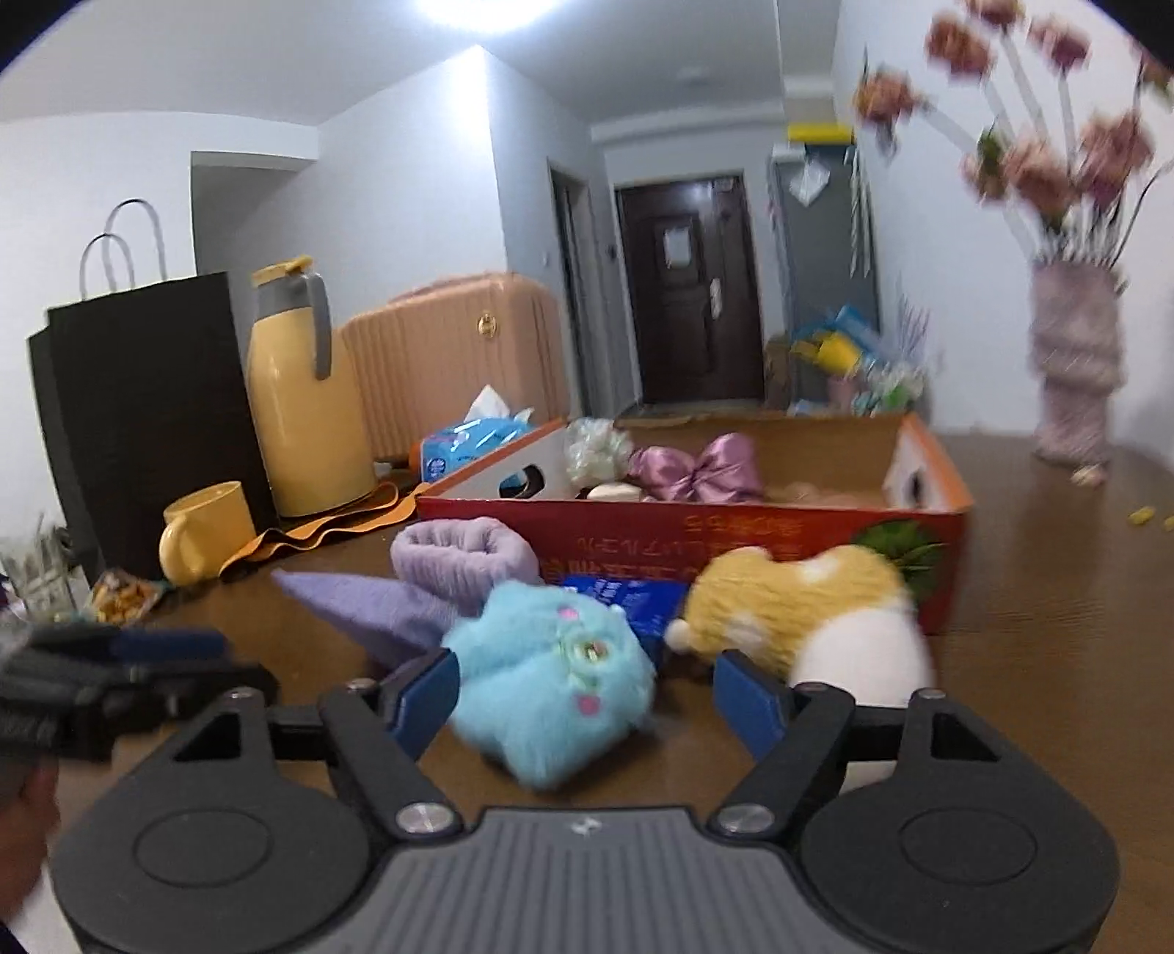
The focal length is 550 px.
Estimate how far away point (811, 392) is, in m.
2.909
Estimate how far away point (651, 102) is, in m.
3.371
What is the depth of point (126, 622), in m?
0.381
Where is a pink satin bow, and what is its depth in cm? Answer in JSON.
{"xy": [698, 470], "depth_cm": 43.4}
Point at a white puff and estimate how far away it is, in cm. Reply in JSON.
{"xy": [599, 448], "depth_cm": 47.7}
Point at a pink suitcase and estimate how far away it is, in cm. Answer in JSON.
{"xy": [456, 353], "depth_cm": 66.3}
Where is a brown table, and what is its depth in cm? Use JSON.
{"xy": [1043, 661], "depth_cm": 20.3}
